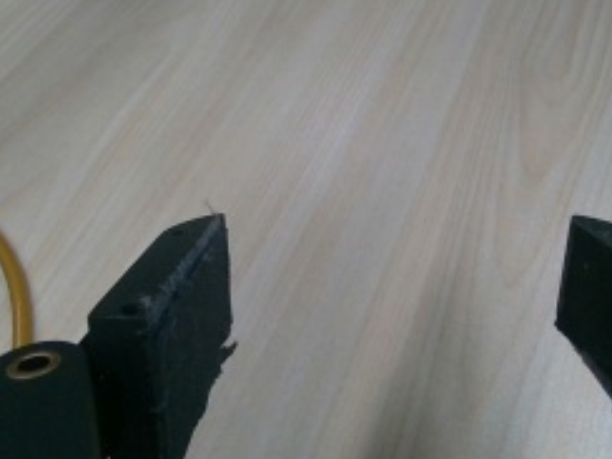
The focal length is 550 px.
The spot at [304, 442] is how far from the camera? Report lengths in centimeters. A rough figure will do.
15 cm
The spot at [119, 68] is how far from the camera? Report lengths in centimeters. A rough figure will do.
24 cm
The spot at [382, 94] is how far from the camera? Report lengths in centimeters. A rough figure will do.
22 cm
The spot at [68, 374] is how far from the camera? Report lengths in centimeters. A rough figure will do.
7 cm
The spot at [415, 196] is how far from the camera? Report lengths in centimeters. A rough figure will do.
19 cm
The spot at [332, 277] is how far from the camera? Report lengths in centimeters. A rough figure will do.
18 cm
